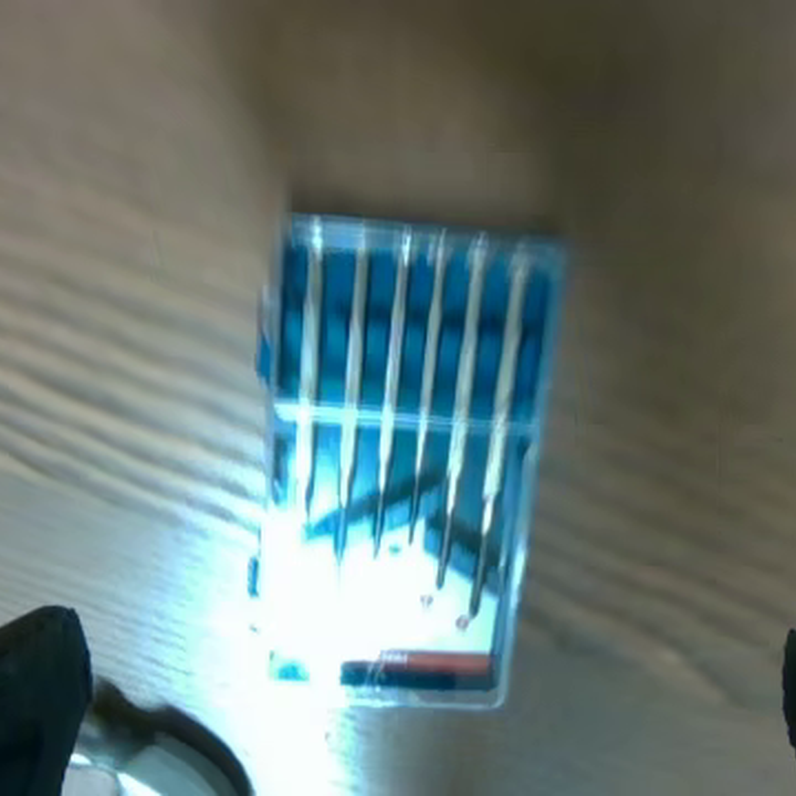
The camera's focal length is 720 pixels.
Prompt: Quick check: width of the drill-bit case?
A. 3.2 centimeters
B. 4.9 centimeters
C. 7.2 centimeters
Response: C

